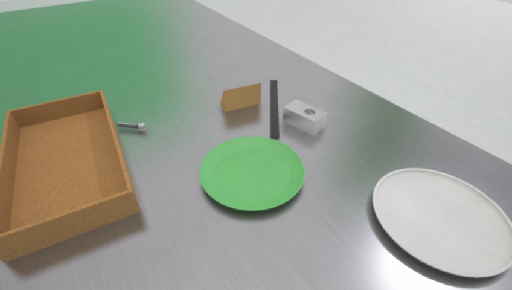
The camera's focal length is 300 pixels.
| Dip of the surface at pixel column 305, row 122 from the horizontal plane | 90° |
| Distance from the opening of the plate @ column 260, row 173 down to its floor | 0.3 inches |
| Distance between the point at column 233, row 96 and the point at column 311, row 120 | 6.2 inches |
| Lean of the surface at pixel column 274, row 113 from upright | 90° |
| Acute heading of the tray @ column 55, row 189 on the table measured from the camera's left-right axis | 61° |
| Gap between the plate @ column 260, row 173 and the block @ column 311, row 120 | 2.5 inches |
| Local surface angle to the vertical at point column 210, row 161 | 66° |
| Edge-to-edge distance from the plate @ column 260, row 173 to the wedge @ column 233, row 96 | 3.9 inches |
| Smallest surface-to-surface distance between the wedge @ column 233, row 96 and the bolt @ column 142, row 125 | 5.8 inches |
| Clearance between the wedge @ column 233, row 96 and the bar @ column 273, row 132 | 0.8 inches |
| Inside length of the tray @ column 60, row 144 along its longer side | 10.9 inches |
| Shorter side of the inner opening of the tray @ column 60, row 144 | 5.6 inches |
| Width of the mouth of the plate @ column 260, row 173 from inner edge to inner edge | 6.0 inches |
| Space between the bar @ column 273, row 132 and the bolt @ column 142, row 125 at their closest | 8.7 inches |
